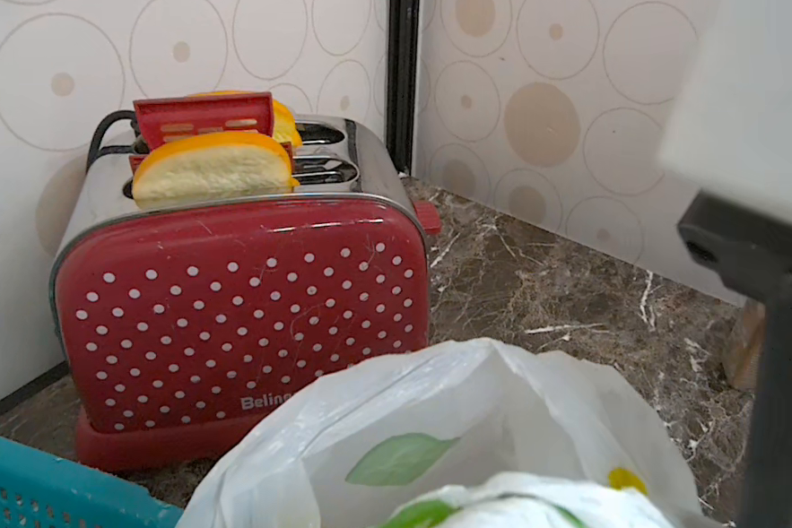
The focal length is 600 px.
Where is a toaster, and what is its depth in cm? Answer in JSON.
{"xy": [213, 302], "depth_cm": 39.0}
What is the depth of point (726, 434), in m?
0.518
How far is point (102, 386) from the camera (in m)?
0.404
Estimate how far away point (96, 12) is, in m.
0.491
